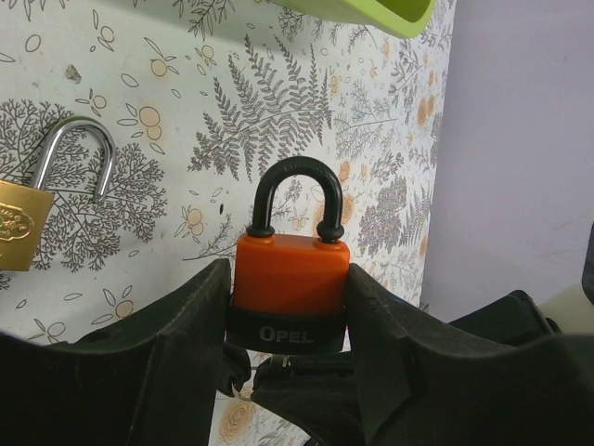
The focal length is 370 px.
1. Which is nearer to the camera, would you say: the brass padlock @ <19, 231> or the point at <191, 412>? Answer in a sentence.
The point at <191, 412> is in front.
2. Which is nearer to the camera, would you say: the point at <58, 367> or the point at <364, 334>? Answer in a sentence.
The point at <58, 367> is in front.
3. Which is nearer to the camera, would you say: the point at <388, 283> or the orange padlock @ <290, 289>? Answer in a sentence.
The orange padlock @ <290, 289> is in front.
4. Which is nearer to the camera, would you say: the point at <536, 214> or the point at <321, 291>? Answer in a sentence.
The point at <321, 291> is in front.
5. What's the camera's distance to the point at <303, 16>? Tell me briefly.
Looks like 10.2 inches.
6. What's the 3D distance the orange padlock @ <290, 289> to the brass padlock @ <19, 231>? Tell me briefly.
roughly 3.9 inches
